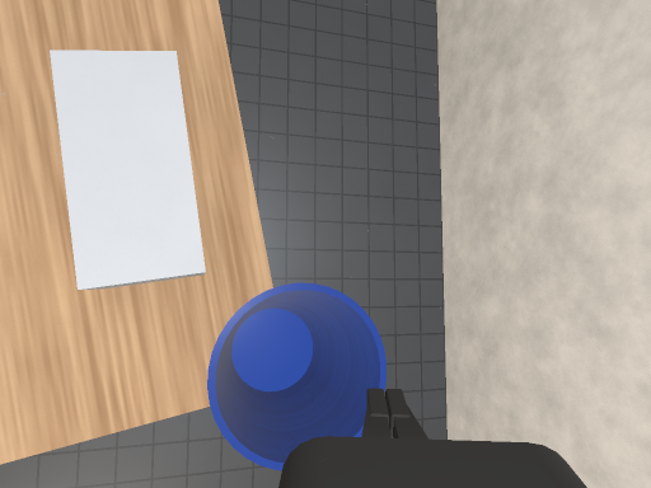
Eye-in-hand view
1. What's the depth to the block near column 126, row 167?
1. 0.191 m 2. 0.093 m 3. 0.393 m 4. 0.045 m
1. 0.191 m
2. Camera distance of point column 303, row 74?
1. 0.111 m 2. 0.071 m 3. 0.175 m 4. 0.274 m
4. 0.274 m
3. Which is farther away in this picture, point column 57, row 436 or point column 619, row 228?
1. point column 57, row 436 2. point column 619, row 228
2. point column 619, row 228
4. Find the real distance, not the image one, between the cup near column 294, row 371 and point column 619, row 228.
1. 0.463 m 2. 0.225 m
1. 0.463 m
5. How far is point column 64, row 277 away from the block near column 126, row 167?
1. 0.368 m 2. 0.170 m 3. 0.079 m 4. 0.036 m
3. 0.079 m
